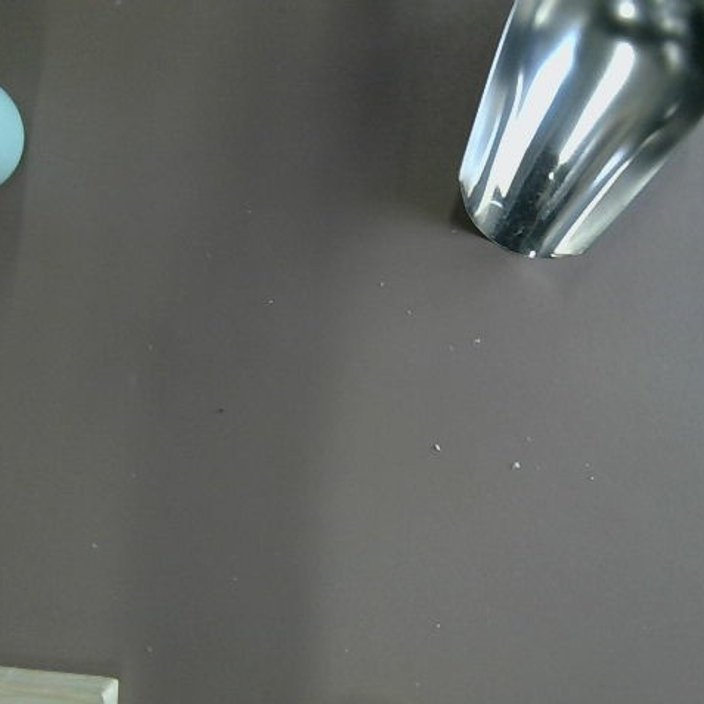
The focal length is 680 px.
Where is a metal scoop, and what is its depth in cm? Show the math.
Location: (598, 87)
Opposite edges: (489, 80), (677, 143)
Size in pixels = √((677 − 489)² + (143 − 80)²) = 198 px
Actual size ≈ 8.8 cm
Depth = focal length × actual size ÷ size in pixels = 680 × 8.8 ÷ 198 = 30.2 cm
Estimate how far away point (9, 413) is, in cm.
32.9
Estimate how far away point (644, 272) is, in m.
0.338
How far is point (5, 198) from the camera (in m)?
0.327
